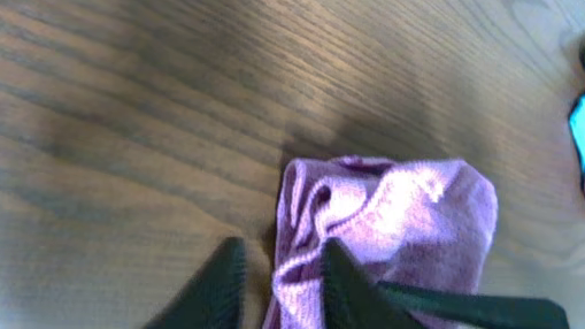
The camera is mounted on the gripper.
> How far do I need to slide sideways to line up with the purple cloth seen at (409,213) (mm)? No need to be exact. Use signs: + is right.
62
> How much distance separates the camera from the purple cloth seen at (409,213) (mm)? No need to be exact.
174
